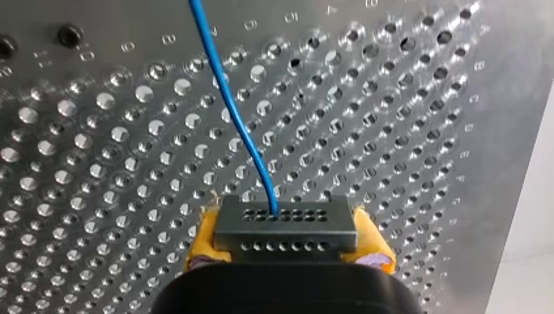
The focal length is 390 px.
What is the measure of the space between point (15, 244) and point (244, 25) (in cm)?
19.8

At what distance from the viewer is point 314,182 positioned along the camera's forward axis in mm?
255

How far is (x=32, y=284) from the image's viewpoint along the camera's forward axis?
27.4 centimetres

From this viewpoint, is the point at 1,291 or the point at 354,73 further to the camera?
the point at 1,291

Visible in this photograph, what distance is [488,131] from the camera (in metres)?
0.251

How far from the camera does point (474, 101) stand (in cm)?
23.6

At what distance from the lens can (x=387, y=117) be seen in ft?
0.767

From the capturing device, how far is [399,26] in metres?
0.204

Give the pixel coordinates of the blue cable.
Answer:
[238,124]

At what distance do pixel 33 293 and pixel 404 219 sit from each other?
0.268m

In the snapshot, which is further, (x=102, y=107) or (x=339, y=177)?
(x=339, y=177)

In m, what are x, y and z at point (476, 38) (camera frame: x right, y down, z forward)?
(0.107, -0.070, 0.213)

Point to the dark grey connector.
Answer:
[288,223]

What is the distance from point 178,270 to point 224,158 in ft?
0.329

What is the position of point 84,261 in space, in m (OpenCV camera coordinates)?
(-0.130, 0.062, 0.265)

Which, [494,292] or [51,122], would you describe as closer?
[51,122]

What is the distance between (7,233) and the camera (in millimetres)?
244

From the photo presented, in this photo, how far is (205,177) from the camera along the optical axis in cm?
24.1
